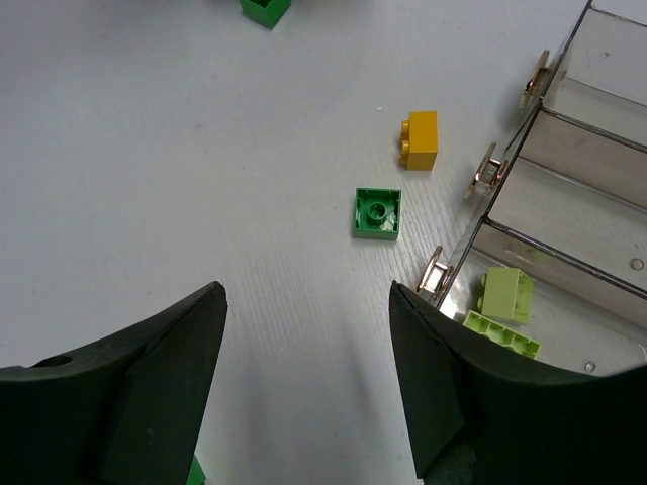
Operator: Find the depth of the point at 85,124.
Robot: It's 13.8 inches away.
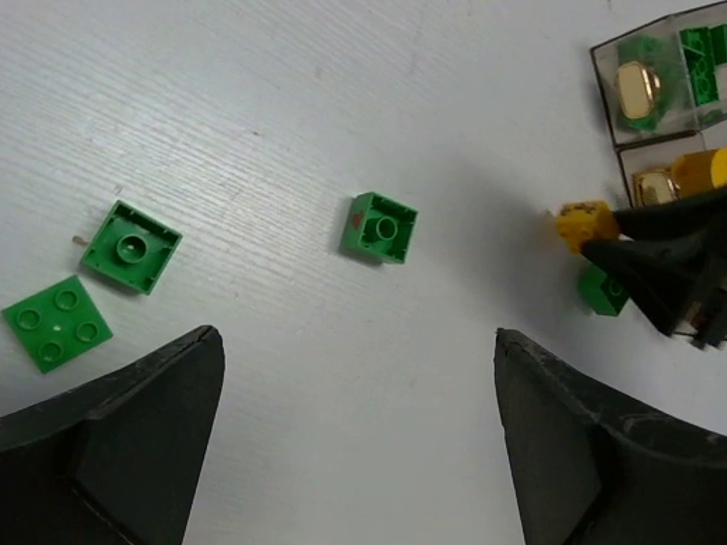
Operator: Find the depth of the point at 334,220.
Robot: It's 12.4 inches away.
